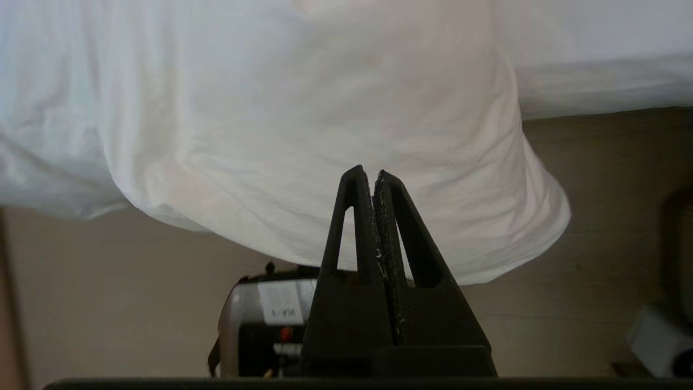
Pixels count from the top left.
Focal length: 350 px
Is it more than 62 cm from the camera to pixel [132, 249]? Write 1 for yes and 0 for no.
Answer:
1
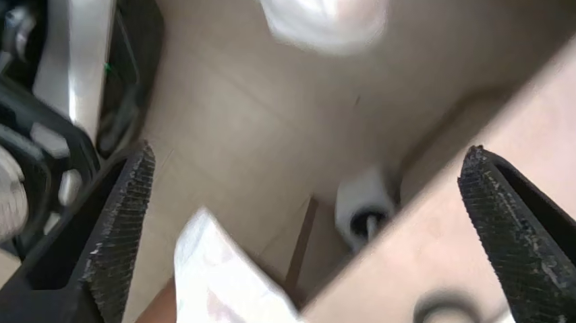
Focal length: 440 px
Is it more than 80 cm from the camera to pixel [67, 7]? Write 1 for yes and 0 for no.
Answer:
0
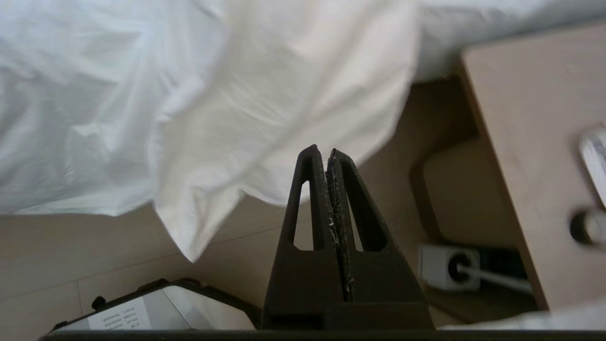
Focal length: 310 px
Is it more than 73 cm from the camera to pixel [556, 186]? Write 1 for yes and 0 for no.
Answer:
0
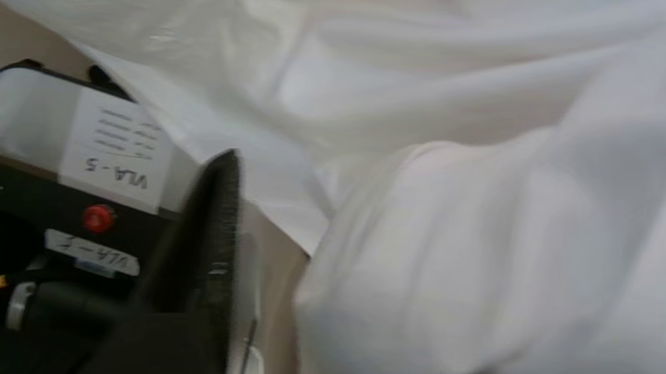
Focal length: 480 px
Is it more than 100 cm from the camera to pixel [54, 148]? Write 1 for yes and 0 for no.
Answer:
0
